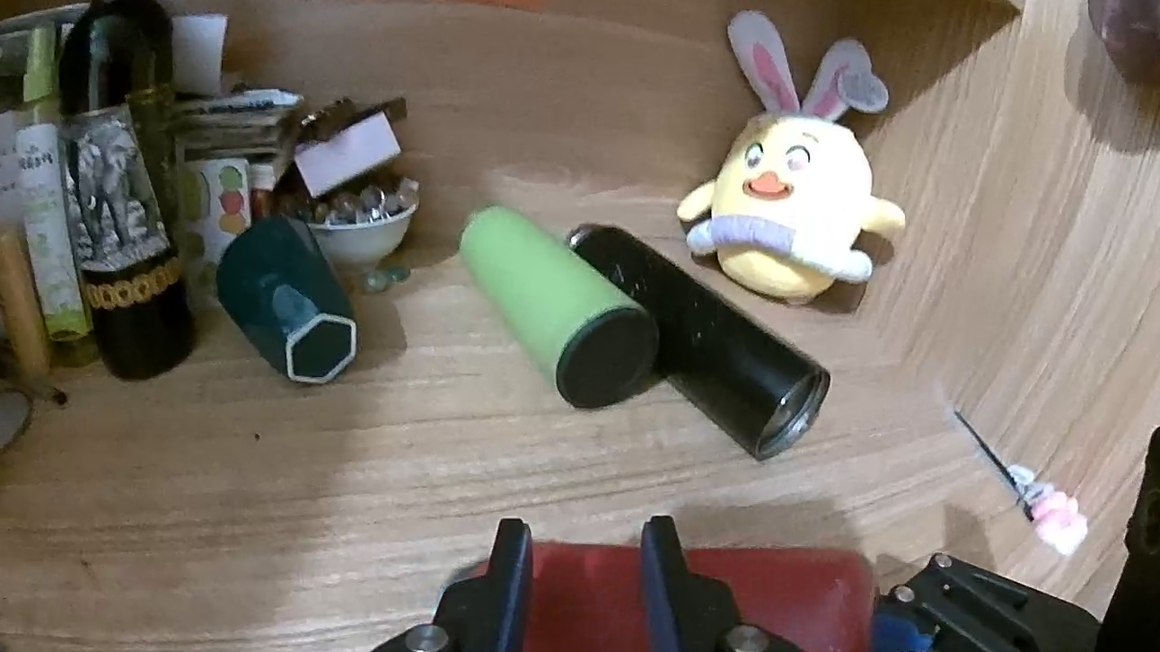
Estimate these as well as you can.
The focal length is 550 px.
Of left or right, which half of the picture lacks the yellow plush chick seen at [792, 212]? Left
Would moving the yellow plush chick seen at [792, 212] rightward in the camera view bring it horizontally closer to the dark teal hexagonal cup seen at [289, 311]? No
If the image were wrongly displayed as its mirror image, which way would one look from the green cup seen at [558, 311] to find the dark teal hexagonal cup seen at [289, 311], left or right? Right
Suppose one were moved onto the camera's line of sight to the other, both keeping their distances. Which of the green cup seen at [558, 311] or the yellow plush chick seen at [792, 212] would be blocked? The yellow plush chick
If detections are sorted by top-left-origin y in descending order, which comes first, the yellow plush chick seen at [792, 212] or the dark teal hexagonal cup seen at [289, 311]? The dark teal hexagonal cup
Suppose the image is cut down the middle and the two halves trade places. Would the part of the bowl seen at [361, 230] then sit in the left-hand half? No
